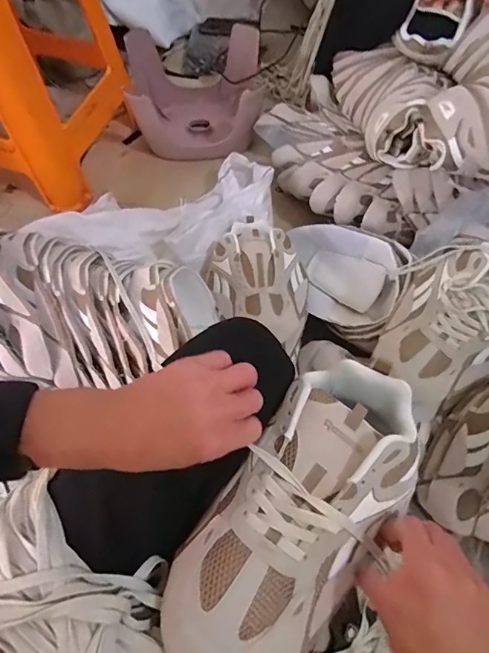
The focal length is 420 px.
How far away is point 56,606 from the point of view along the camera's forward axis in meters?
0.28

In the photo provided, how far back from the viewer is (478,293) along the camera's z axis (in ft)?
1.81

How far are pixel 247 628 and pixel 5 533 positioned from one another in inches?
7.42

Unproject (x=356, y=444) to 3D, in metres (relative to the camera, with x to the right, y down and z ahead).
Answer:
(0.088, 0.093, 0.333)

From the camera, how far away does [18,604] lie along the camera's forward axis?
0.929 feet

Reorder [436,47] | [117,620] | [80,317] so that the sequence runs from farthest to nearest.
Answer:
1. [436,47]
2. [80,317]
3. [117,620]

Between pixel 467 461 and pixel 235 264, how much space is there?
1.449ft

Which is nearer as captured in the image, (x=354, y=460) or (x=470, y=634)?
(x=470, y=634)

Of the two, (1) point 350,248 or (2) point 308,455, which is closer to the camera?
(2) point 308,455

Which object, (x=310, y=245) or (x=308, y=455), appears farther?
(x=310, y=245)

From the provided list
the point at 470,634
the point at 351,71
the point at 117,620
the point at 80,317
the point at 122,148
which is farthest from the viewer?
the point at 122,148

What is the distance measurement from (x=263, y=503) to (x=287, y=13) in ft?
4.46

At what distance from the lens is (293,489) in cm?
31.6

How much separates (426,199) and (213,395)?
67.5 centimetres

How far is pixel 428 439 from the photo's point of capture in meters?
0.61

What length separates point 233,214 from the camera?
2.565ft

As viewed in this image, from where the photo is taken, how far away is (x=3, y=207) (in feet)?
3.09

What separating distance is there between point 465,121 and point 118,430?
66.6 cm

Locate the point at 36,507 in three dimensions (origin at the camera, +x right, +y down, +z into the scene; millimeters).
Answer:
(-159, 138, 321)

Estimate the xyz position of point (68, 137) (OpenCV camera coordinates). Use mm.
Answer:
(-355, -382, 851)

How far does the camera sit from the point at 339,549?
0.32 meters

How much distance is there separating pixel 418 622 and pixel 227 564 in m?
0.13

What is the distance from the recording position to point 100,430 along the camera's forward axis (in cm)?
26.7
